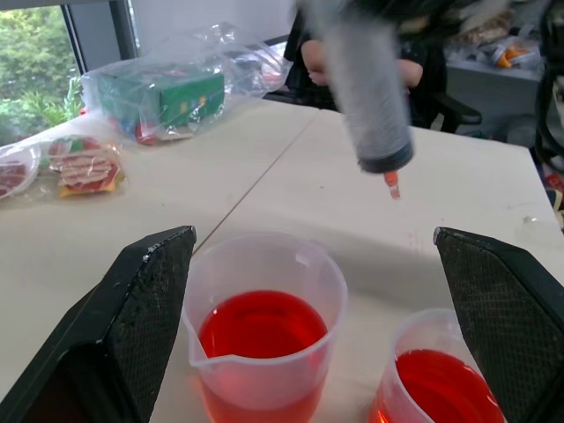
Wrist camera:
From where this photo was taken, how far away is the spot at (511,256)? Roughly 72 mm.
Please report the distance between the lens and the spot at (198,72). Roughly 571 mm.
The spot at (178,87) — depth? Roughly 520 mm.
